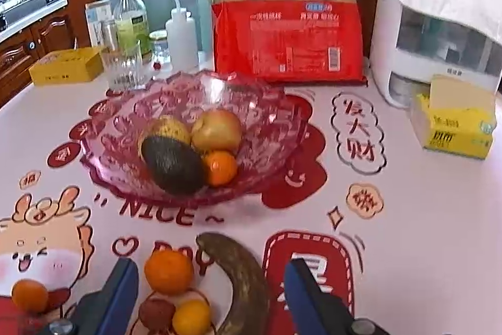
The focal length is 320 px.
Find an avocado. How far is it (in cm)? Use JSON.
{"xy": [176, 167], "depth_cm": 33.0}
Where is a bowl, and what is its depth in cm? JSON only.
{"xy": [268, 113], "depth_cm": 42.2}
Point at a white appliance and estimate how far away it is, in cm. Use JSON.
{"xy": [447, 17], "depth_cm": 33.0}
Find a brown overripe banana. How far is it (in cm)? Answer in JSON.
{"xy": [242, 329], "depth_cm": 23.8}
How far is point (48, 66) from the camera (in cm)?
64.1
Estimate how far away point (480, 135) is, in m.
0.363
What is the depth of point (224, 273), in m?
0.307
